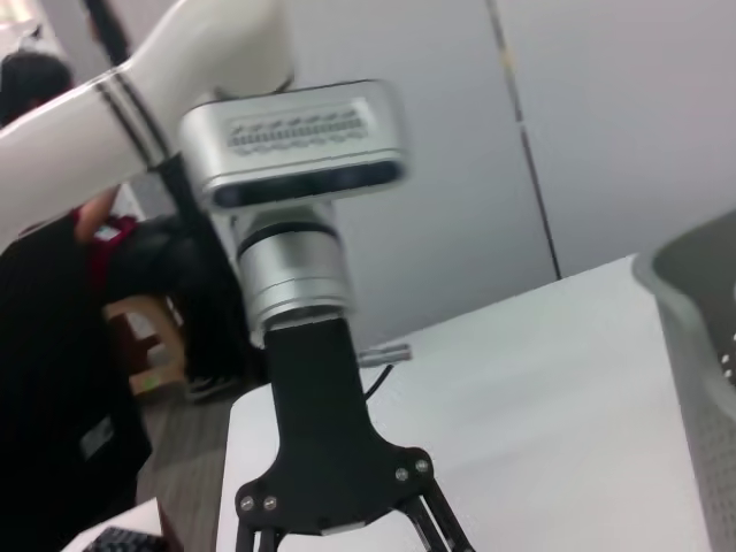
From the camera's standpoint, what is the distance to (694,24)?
75.7 cm

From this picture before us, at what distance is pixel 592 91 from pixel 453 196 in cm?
19.8

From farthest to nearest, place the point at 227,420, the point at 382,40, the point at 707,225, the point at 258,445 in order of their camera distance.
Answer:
the point at 227,420, the point at 382,40, the point at 258,445, the point at 707,225

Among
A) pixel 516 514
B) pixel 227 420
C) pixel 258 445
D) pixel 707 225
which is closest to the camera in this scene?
pixel 707 225

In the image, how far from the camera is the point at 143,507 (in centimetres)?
98.1

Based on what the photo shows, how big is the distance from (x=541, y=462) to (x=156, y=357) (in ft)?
7.62

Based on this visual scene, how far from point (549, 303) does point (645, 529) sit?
32.4 cm

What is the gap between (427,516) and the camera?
33.0 centimetres

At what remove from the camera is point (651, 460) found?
49.0cm

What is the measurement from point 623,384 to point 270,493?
14.05 inches

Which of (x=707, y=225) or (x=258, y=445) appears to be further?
(x=258, y=445)

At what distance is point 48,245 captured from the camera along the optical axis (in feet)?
2.60

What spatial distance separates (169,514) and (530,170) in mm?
1463

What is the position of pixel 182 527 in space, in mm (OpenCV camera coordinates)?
(-493, 634, 1798)

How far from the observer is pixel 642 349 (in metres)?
0.61

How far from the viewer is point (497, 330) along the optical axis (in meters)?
0.72

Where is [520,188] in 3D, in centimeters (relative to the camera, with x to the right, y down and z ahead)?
(18.0, -11.3, 86.2)

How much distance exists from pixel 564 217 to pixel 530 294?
167 millimetres

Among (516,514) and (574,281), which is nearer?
(516,514)

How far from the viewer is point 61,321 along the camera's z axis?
0.81 meters

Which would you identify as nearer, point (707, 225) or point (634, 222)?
point (707, 225)

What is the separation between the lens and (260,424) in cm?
70.1

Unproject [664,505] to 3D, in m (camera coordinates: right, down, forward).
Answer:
(0.186, 0.145, 0.452)
